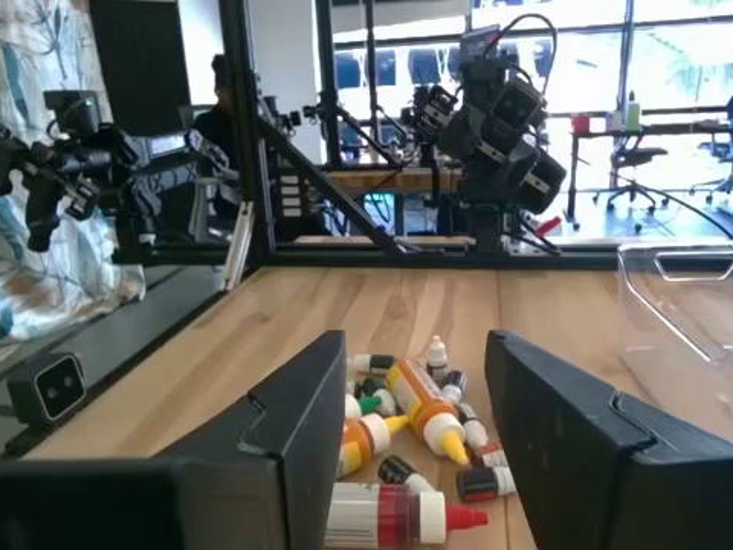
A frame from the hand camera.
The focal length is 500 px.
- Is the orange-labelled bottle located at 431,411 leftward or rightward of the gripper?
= right
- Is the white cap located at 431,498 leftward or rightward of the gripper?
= right
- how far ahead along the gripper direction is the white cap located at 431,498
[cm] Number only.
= 12.6
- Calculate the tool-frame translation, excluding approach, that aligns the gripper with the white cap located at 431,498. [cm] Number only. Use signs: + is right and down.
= 1.8, 16.6
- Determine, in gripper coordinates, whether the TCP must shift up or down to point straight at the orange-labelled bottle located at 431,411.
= down
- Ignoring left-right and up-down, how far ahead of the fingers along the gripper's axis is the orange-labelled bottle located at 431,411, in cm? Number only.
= 21.1
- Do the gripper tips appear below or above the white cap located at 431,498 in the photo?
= above
